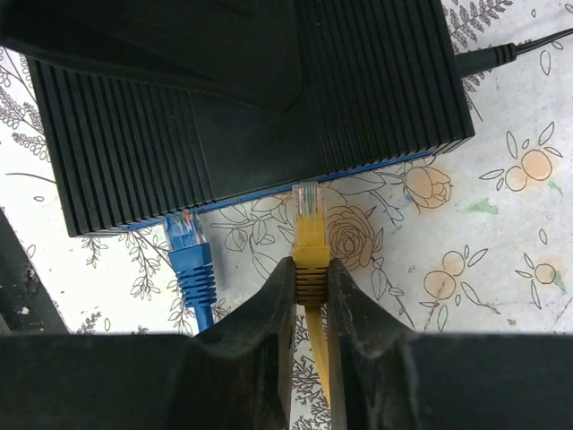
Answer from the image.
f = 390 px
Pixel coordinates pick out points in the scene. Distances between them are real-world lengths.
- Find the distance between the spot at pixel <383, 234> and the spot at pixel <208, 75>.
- approx. 0.087 m
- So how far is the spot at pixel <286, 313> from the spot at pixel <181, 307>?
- approx. 0.076 m
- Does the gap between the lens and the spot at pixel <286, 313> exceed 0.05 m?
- yes
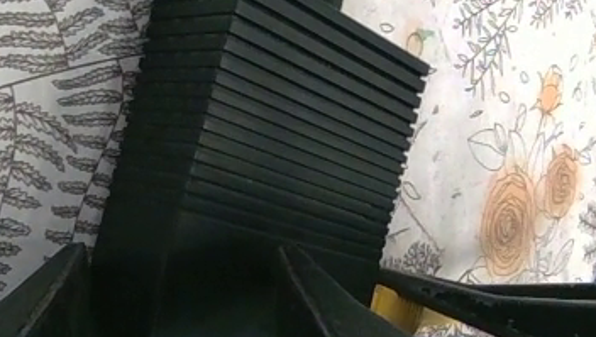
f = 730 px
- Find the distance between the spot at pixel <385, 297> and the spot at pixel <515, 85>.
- approx. 0.108 m
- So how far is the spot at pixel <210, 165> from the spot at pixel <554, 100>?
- approx. 0.197 m
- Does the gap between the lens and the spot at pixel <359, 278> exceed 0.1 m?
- yes
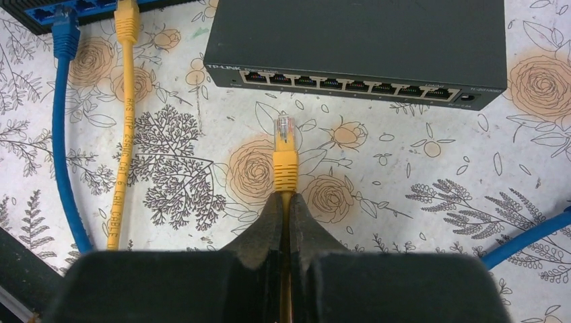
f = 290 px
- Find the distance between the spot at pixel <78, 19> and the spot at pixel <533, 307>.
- approx. 0.322 m
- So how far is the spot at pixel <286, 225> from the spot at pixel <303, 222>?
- approx. 0.012 m
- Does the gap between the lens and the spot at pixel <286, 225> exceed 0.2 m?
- no
